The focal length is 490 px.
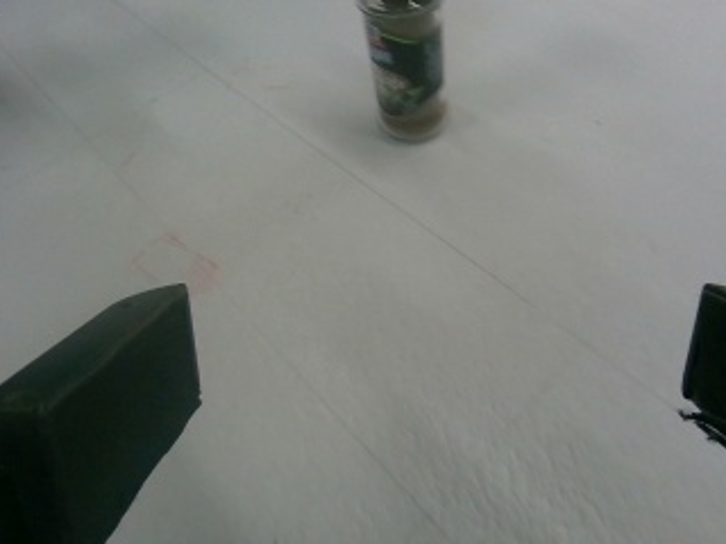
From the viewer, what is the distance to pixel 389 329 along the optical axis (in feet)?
0.713

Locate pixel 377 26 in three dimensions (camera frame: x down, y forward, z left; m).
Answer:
(-0.112, 0.222, -0.007)

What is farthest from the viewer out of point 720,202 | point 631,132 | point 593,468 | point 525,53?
point 525,53

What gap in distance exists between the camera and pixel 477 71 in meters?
0.304

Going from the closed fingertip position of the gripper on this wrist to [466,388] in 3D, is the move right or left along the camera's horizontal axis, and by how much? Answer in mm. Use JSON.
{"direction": "right", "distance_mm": 26}

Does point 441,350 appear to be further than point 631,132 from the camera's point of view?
No

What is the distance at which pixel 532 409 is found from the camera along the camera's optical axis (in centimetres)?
18.8

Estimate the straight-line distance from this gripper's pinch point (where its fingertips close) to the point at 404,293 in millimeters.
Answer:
114

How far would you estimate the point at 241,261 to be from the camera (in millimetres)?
251

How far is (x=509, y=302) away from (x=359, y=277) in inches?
2.75

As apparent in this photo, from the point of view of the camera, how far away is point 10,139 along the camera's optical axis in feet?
1.104

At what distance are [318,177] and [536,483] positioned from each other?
0.185 metres

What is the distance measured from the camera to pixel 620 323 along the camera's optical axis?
0.201 meters

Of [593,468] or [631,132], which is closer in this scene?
[593,468]

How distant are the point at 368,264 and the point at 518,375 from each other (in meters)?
0.086

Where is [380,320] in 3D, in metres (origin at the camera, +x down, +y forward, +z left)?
(0.022, 0.220, -0.008)

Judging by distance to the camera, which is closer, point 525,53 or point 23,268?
point 23,268

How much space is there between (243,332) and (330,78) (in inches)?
7.20

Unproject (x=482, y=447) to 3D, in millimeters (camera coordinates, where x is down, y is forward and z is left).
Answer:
(67, 184, -45)

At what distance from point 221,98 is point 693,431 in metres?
0.315

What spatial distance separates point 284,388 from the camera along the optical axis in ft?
0.690

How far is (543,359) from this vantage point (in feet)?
0.650

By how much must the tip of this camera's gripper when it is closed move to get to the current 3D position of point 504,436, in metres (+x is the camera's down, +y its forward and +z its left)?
(0.056, 0.073, -0.038)

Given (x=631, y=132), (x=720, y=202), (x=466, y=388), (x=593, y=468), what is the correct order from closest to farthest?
(x=593, y=468) → (x=466, y=388) → (x=720, y=202) → (x=631, y=132)

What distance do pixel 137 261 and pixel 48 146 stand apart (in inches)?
5.14

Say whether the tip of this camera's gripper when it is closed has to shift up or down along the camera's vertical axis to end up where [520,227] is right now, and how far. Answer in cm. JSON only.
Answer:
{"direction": "up", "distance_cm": 2.8}

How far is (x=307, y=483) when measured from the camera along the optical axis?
18.8 centimetres
